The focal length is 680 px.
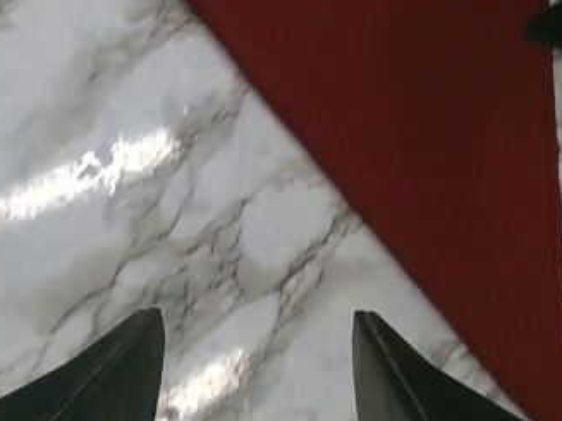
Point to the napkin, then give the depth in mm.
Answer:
[399, 47], 436 mm

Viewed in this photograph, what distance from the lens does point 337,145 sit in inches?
15.74

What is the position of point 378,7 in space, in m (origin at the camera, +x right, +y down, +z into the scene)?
(0.062, -0.128, 0.430)

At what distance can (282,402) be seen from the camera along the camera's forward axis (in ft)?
1.209

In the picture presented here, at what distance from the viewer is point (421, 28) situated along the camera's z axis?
44.8 cm

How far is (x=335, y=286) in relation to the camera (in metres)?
0.395

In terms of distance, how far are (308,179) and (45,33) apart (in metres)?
0.160

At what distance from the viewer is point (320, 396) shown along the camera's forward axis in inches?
15.05

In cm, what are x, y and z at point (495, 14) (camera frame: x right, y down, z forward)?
(15.5, -14.1, 48.9)

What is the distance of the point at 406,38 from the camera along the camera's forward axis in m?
0.439

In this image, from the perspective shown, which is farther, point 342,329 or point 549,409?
point 549,409

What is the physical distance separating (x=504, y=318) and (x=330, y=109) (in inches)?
7.64

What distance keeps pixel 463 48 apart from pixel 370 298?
0.189m

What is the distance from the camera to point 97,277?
322 millimetres

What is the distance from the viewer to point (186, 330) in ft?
1.125

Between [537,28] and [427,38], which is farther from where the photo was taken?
[427,38]

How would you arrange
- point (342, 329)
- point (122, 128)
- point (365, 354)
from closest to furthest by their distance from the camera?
point (365, 354) → point (122, 128) → point (342, 329)

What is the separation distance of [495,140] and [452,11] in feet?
0.307
